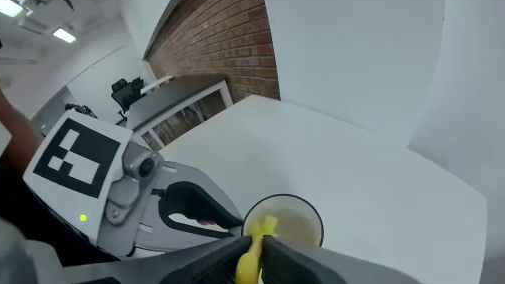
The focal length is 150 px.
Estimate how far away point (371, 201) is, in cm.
21.4
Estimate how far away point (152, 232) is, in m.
0.10
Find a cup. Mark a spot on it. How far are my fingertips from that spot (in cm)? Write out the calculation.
Where the fingertips would meet: at (249, 232), depth: about 10.7 cm
Cup: at (300, 225), depth: about 14.0 cm
Ahead = object depth - fingertip depth = 14.0 - 10.7 = 3.3 cm
Right of the fingertips: about 4.9 cm
Down from the fingertips: about 1.0 cm
Straight-line distance = sqrt(ahead^2 + right^2 + down^2) = sqrt(3.3^2 + 4.9^2 + 1.0^2) = 6.0 cm
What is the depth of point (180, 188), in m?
0.14
